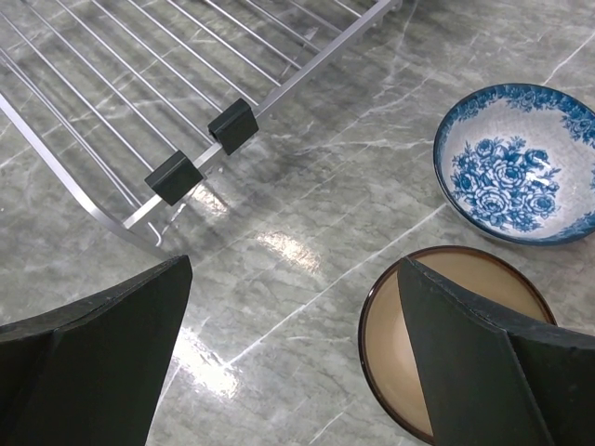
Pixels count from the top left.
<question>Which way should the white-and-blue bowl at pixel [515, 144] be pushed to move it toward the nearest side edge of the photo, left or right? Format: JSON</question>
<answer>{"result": "right"}</answer>
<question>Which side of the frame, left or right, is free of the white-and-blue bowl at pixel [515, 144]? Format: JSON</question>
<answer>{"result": "left"}</answer>
